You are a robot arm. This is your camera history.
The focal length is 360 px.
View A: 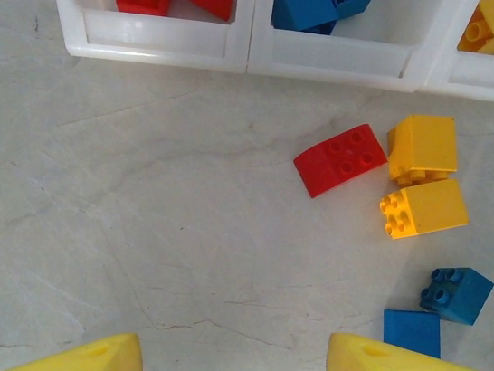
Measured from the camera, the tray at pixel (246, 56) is 23.3 centimeters away.
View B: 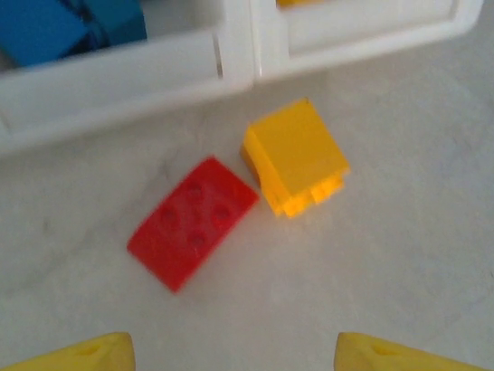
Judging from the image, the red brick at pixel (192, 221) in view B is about 5.8 centimeters long.
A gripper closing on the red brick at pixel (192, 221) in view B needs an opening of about 3.1 centimeters.
